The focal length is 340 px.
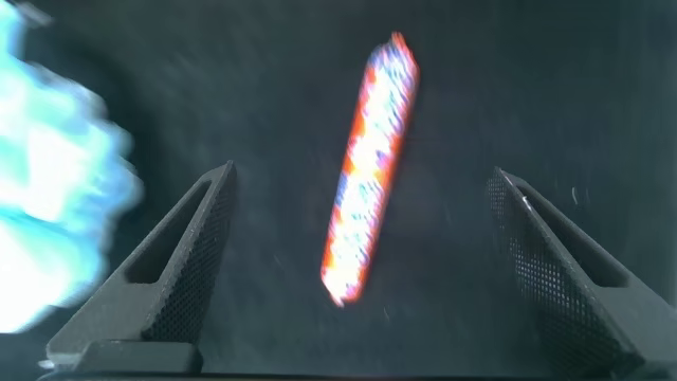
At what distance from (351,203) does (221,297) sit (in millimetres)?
124

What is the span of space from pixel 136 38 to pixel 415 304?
26.5cm

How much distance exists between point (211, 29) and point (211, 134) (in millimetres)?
66

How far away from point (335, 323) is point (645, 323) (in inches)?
8.54

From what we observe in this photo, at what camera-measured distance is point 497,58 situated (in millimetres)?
227

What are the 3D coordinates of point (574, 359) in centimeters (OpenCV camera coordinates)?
(5.5, 3.8, 7.8)

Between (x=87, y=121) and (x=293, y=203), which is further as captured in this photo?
(x=293, y=203)

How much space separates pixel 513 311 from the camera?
0.875 feet

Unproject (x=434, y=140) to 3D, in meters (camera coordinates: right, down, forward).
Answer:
(0.068, -0.037, 0.237)

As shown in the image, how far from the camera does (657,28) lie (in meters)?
0.227

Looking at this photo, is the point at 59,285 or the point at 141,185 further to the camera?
the point at 141,185

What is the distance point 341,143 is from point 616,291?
179 millimetres

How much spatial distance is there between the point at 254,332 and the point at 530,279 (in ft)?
0.722

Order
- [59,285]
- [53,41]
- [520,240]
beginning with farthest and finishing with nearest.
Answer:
[53,41]
[59,285]
[520,240]

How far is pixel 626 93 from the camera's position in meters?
0.235

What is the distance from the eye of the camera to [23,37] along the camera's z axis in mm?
213

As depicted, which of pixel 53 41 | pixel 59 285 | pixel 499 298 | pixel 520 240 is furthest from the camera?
pixel 499 298

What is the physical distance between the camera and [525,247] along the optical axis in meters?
0.100

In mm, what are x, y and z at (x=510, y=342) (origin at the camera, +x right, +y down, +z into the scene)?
(139, 119, 272)

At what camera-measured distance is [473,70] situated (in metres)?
0.228

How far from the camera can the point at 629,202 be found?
252mm

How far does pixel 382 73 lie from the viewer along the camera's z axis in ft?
0.668

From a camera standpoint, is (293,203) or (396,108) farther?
(293,203)
